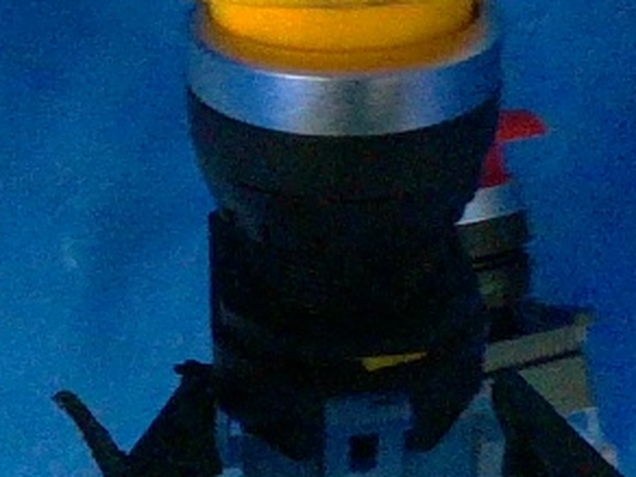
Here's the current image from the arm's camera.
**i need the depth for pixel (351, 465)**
90 mm

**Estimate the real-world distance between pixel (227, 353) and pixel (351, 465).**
17 mm

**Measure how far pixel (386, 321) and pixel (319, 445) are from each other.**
14 mm

